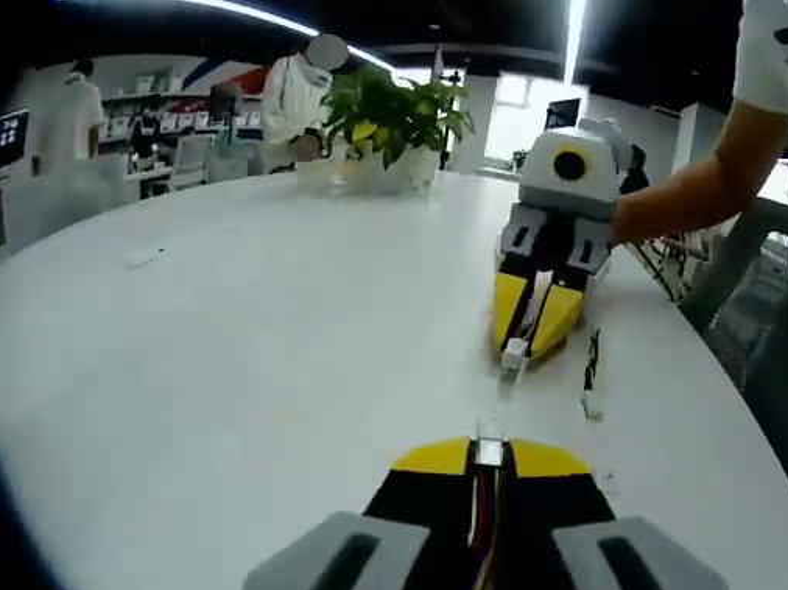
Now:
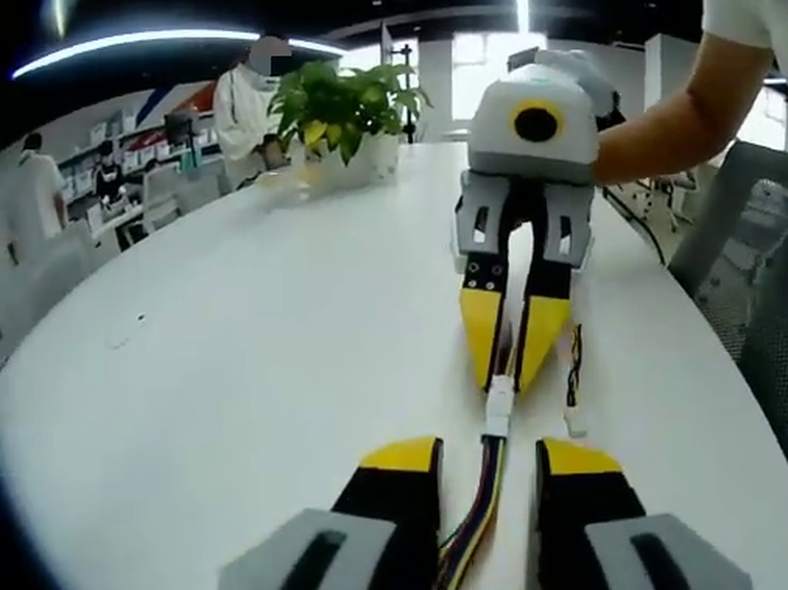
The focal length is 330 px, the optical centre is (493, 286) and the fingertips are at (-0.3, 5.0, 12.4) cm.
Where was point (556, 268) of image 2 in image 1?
[576, 272]
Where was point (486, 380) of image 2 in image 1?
[503, 341]
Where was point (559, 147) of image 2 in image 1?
[589, 186]
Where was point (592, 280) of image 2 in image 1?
[608, 299]
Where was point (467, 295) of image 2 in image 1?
[501, 277]
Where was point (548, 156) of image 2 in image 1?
[579, 193]
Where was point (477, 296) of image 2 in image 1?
[508, 279]
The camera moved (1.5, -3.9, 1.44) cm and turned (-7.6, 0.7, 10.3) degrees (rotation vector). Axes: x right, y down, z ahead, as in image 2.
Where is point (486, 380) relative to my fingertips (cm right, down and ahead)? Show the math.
Same point in image 1: (503, 341)
Lens distortion: small
With the camera's turn undone = (503, 341) rotated by (7.6, -0.7, -10.3) degrees = (505, 295)
Parallax in y = 295 - 380 = -85 px
Pixels from centre = 295 - 286 = 9 px
Depth = (focal length × move down - pixels from centre × move ahead) / parallax = (330 × (-3.9) - 9 × 1.44) / (-85) = (-1287 - 12.96) / (-85) = -1299.96 / (-85) = 15.3 cm
Right of the camera = (x - centre x) × depth / focal length = (486 - 493) × 15.3 / 330 = -0.3 cm
Down from the camera = (y - centre y) × depth / focal length = (380 - 286) × 15.3 / 330 = 4.4 cm
Offset = (right, down, depth) - fingertips = (-0.3, 4.4, 15.3) - (-0.3, 5.0, 12.4) = (0.0, -0.6, 2.9) cm
Is that point where the fingertips would close? no
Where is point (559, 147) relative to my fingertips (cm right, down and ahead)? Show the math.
Same point in image 1: (589, 186)
Lens distortion: too large to triangulate
Depth ≈ 16.8 cm
Right of the camera ≈ 3.6 cm
Down from the camera ≈ -7.7 cm
Offset = (right, down, depth) - fingertips = (3.6, -7.7, 16.8) - (-0.3, 5.0, 12.4) = (3.9, -12.7, 4.4) cm
Is that point where the fingertips would close? no
